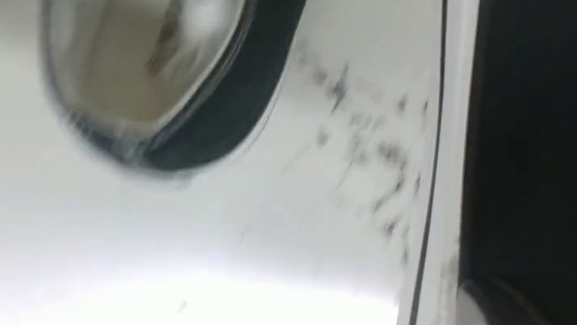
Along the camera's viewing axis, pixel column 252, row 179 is 0.330 metres out.
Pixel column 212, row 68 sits 0.200 metres from the camera.
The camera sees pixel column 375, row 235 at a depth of 0.328 metres.
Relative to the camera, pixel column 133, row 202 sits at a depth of 0.328 metres.
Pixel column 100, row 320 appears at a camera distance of 0.322 metres.
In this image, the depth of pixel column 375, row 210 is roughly 0.329 metres.
